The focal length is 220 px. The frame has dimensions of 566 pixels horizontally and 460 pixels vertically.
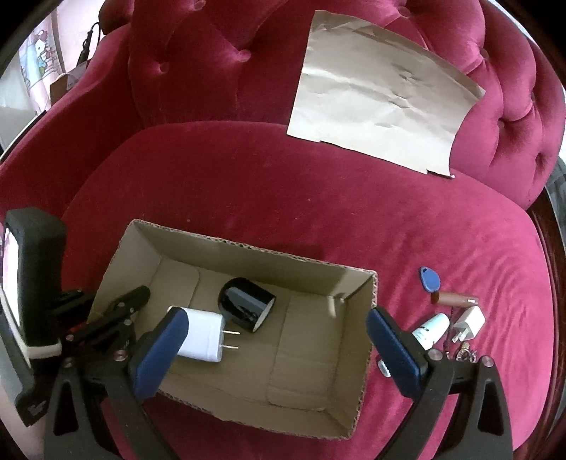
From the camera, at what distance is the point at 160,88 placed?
329mm

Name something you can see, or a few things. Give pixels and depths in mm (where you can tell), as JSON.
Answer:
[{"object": "small white plug", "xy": [469, 324]}, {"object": "black glossy cylinder", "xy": [246, 308], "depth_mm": 161}, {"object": "brown tube", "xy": [455, 299], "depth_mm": 182}, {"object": "creased paper sheet", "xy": [382, 106], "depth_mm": 283}, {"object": "white tube", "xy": [432, 329], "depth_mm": 163}, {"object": "white charger", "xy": [203, 336], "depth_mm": 158}]

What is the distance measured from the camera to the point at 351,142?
312 millimetres

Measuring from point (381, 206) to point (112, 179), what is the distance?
43.6 cm

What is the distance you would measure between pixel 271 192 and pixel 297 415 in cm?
24.1

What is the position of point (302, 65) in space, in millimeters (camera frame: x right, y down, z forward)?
(38, -293, 267)

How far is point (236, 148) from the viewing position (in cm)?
31.1

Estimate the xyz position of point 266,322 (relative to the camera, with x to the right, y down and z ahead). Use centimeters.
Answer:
(-1.2, 7.0, 19.0)

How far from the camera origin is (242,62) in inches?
11.31

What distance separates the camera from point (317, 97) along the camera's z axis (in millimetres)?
294

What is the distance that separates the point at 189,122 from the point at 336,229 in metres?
0.370

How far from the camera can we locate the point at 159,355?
7.2cm

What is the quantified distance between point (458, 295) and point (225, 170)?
1.122 feet

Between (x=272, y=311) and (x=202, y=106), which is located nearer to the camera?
(x=272, y=311)

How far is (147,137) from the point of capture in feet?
1.159

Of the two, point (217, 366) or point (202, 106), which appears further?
point (202, 106)

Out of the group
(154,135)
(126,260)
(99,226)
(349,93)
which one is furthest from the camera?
(154,135)

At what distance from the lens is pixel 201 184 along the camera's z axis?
274 millimetres
